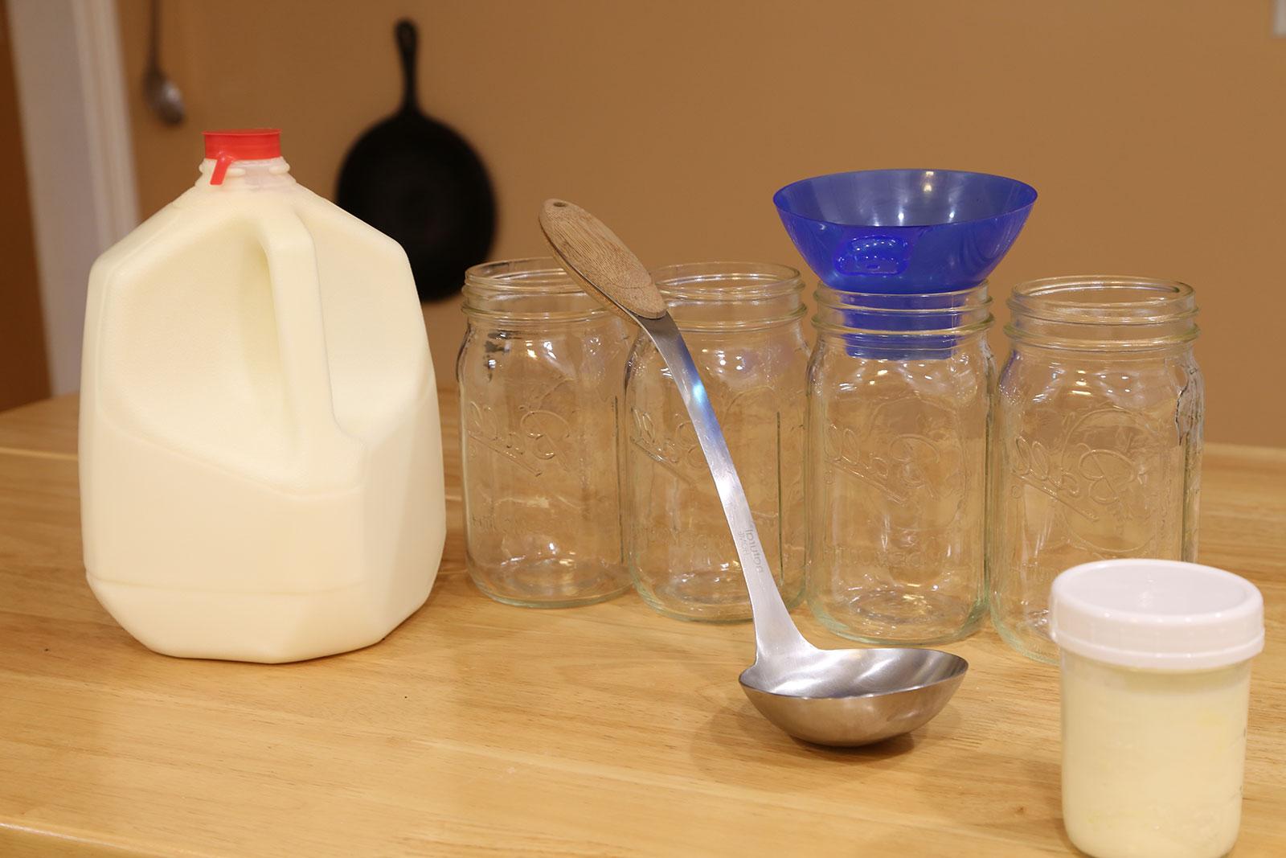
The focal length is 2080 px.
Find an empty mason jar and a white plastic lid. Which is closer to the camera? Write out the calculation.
Empty mason jar: pixel (1091, 439), depth ≈ 97.9 cm
White plastic lid: pixel (1157, 613), depth ≈ 79.2 cm
Depths: 79.2 < 97.9
Answer: white plastic lid
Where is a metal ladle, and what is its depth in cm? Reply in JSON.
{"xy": [780, 647], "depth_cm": 93.7}
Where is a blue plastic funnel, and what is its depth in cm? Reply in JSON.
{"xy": [904, 227], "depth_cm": 93.7}
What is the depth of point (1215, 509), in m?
1.152
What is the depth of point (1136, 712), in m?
0.795
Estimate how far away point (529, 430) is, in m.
1.087
